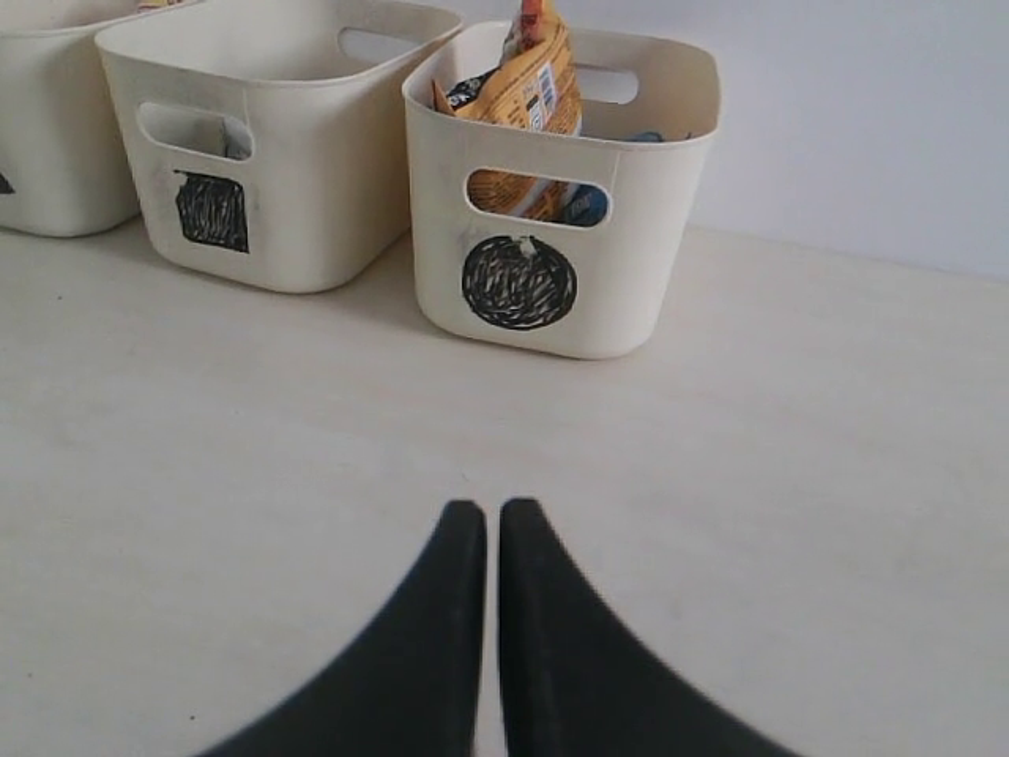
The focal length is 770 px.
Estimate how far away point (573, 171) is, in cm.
40.0
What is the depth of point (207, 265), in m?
0.517
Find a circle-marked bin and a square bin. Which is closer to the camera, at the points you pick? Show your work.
Circle-marked bin: pixel (533, 284), depth: about 45.0 cm
Square bin: pixel (65, 169), depth: about 52.0 cm
Depths: 45.0 < 52.0
Closer to the camera: circle-marked bin
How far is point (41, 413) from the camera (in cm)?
40.6
